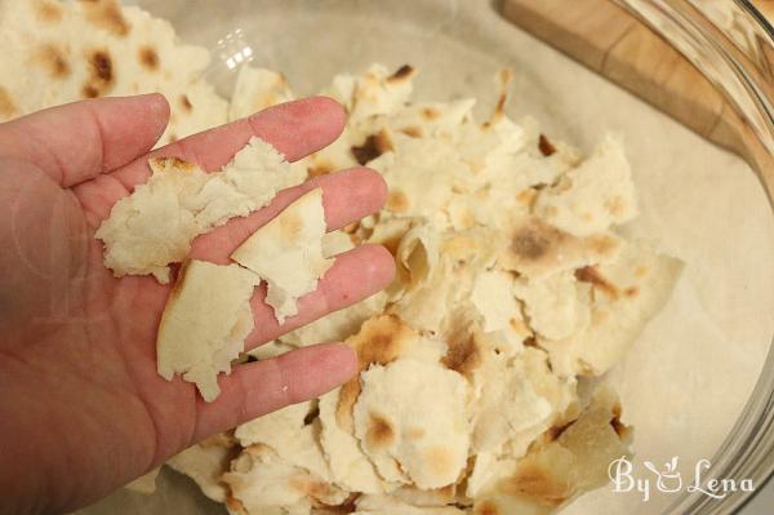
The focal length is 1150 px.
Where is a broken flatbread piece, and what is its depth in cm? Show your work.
Position in the image: (188, 208)
Edge pixels: (106, 252), (281, 156)
Size in pixels = sqrt((281 - 106)**2 + (252 - 156)**2) = 200 px
Actual size ~ 6.2 cm
Distance = focal length * actual size / size in pixels = 1150 * 6.2 / 200 = 35.6 cm
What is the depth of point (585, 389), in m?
0.399
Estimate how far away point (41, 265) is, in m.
0.333
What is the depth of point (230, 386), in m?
0.347
